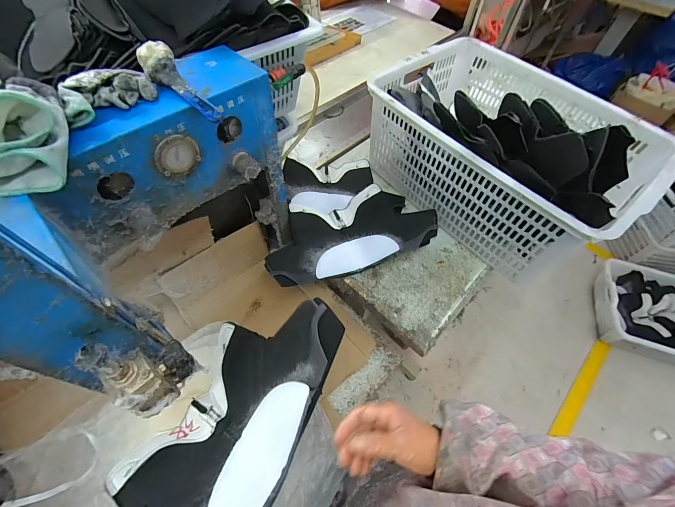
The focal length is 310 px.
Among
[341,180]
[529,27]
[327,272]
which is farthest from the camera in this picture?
[529,27]

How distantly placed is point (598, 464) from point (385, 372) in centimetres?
39.2

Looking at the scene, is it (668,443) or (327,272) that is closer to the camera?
(327,272)

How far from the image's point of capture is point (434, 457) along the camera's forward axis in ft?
1.050

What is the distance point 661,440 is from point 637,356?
0.983 ft

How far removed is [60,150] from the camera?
0.298m

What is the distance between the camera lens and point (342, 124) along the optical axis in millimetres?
1030

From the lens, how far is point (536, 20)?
1.912 meters

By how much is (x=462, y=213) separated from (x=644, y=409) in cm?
128.6

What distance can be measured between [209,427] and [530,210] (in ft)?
2.010

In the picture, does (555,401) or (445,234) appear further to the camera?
(555,401)

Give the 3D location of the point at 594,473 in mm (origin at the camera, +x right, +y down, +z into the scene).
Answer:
(244, 209, 294)

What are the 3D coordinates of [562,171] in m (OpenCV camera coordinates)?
(0.380, -0.138, 0.523)

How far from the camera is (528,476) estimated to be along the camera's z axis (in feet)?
0.976

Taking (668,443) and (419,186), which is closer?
(419,186)

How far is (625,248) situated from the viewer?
1.485 m

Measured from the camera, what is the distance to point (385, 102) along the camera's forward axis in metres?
0.661

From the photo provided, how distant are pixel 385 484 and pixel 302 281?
0.362 m

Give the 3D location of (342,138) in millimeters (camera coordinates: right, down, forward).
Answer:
(16, -376, 1010)

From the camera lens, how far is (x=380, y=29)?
4.315 feet

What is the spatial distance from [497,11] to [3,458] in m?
2.024

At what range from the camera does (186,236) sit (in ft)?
1.904

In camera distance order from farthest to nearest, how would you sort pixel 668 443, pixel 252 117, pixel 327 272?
pixel 668 443, pixel 327 272, pixel 252 117
